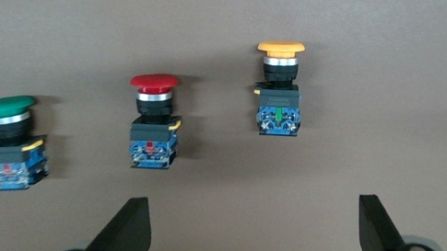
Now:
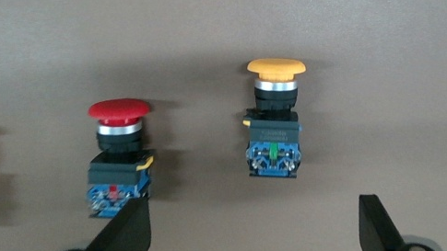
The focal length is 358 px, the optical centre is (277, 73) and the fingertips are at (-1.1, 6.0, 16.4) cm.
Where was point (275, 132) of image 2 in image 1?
[280, 99]
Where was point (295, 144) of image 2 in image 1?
[296, 109]
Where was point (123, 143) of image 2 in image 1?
[158, 108]
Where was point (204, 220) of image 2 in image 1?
[221, 174]
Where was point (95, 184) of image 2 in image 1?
[135, 140]
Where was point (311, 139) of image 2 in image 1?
[311, 107]
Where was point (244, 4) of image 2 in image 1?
out of view
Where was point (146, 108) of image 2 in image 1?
[175, 80]
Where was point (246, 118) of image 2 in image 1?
[256, 87]
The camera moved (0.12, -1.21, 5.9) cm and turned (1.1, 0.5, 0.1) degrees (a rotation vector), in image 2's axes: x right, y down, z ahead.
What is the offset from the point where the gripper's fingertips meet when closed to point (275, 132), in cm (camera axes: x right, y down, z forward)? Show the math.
Same point in image 1: (280, 99)
Lens distortion: small
Corrected for the turn = (280, 99) rotated by (-1.1, -0.5, -0.1) degrees = (277, 106)
Disparity in y = 106 − 132 = -26 px
Pixels from centre = 106 − 73 = 33 px
Depth = (focal length × move down − pixels from centre × move ahead) ÷ disparity = (358 × (-1.21) − 33 × 5.9) ÷ (-26) = (-433.18 − 194.7) ÷ (-26) = -627.88 ÷ (-26) = 24.1 cm
Right of the camera = (x − centre x) × depth ÷ focal length = (275 − 277) × 24.1 ÷ 358 = -0.1 cm
Down from the camera = (y − centre y) × depth ÷ focal length = (132 − 73) × 24.1 ÷ 358 = 4.0 cm
From the fingertips = (right, down, depth) − fingertips = (-0.1, 4.0, 24.1) − (-1.1, 6.0, 16.4) = (1.0, -2.0, 7.7) cm
Is that point where the fingertips would close? no
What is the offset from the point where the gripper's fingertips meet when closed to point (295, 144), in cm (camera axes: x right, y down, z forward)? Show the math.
Same point in image 1: (296, 109)
Lens distortion: small
Corrected for the turn = (296, 109) rotated by (-1.1, -0.5, -0.1) degrees = (293, 116)
Disparity in y = 116 − 144 = -28 px
Pixels from centre = 116 − 73 = 43 px
Depth = (focal length × move down − pixels from centre × move ahead) ÷ disparity = (358 × (-1.21) − 43 × 5.9) ÷ (-28) = (-433.18 − 253.7) ÷ (-28) = -686.88 ÷ (-28) = 24.5 cm
Right of the camera = (x − centre x) × depth ÷ focal length = (295 − 277) × 24.5 ÷ 358 = 1.2 cm
Down from the camera = (y − centre y) × depth ÷ focal length = (144 − 73) × 24.5 ÷ 358 = 4.9 cm
From the fingertips = (right, down, depth) − fingertips = (1.2, 4.9, 24.5) − (-1.1, 6.0, 16.4) = (2.3, -1.1, 8.1) cm
Is that point where the fingertips would close? no
